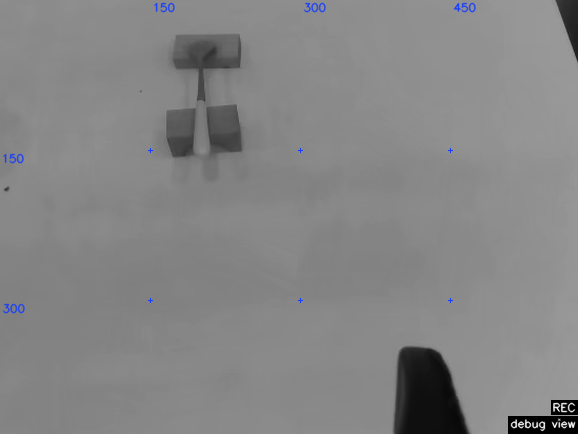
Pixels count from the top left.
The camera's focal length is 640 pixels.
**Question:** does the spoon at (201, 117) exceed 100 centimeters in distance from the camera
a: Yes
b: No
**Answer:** b

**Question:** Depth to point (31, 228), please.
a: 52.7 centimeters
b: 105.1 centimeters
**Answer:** a

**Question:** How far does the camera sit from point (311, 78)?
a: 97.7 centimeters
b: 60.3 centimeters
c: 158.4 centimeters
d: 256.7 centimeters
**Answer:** b

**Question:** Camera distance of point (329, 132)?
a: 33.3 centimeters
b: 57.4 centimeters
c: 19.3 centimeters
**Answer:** b

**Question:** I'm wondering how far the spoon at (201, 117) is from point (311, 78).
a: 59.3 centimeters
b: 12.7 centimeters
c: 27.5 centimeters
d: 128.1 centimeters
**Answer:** b

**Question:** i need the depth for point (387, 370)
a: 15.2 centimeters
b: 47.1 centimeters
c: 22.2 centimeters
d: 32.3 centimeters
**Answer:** b

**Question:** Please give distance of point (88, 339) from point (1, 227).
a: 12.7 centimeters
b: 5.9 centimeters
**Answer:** a

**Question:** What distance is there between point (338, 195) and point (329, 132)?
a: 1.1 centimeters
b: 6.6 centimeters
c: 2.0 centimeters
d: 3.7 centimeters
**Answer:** b

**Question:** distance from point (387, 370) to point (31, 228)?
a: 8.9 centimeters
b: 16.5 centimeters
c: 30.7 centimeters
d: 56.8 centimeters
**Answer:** c

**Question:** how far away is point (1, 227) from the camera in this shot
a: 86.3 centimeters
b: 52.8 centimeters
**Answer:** b

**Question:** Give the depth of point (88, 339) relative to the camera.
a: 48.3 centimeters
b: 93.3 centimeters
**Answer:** a

